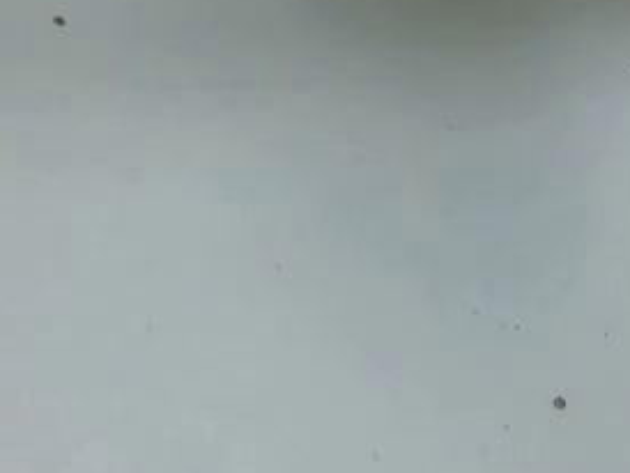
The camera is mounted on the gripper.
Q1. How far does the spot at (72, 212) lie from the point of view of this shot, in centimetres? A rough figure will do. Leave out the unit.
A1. 35

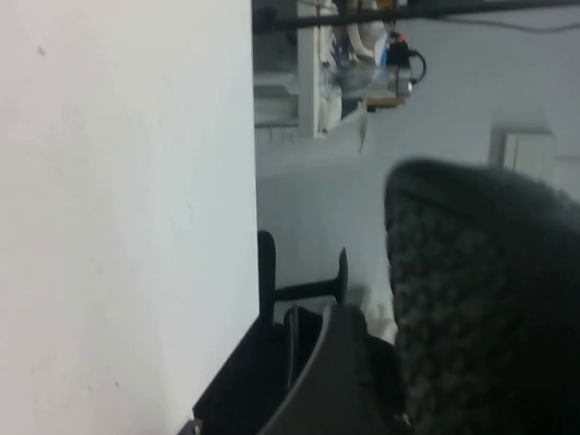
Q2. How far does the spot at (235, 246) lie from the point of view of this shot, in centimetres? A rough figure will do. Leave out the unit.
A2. 66

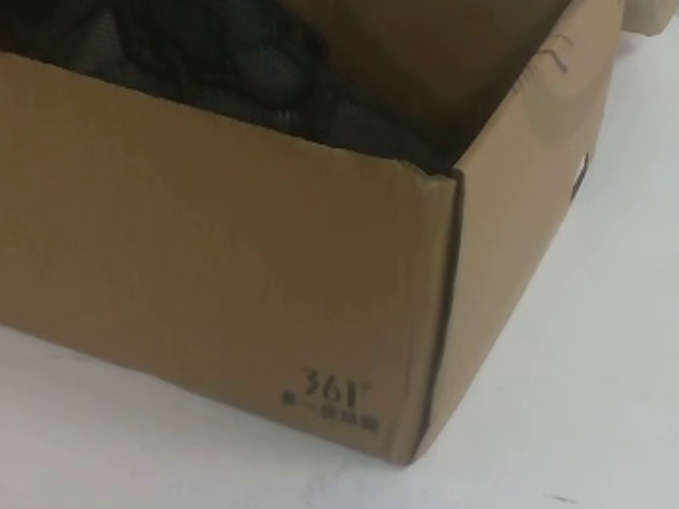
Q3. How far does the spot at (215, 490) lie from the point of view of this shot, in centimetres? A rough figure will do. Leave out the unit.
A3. 39

